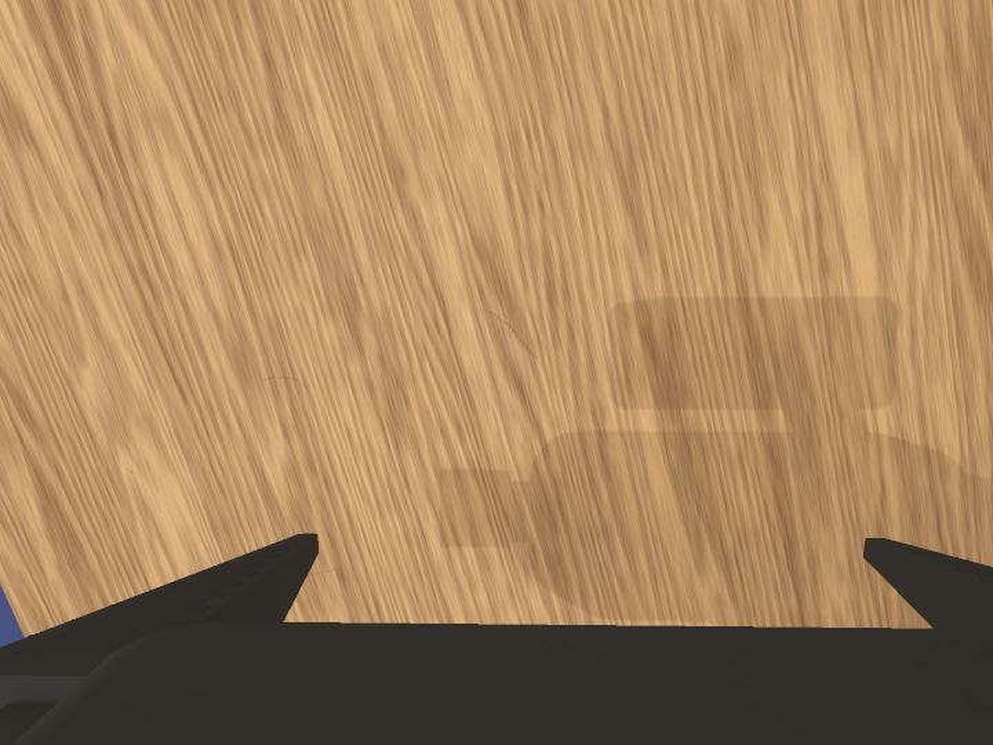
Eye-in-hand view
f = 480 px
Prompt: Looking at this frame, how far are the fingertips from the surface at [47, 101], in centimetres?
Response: 20 cm.

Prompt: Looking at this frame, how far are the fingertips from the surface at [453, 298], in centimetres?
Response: 8 cm.

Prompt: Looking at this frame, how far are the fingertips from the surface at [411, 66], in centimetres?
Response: 14 cm.

